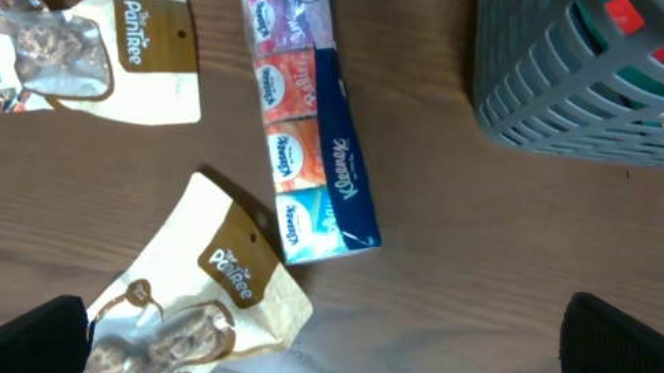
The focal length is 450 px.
Is the snack pouch @ (199,316) left or right of the gripper, and by how much?
1. left 77 mm
2. right 77 mm

1

how much further forward from fingertips to the snack pouch @ (199,316)
1. 645 mm
2. 347 mm
3. 187 mm
4. 101 mm

3

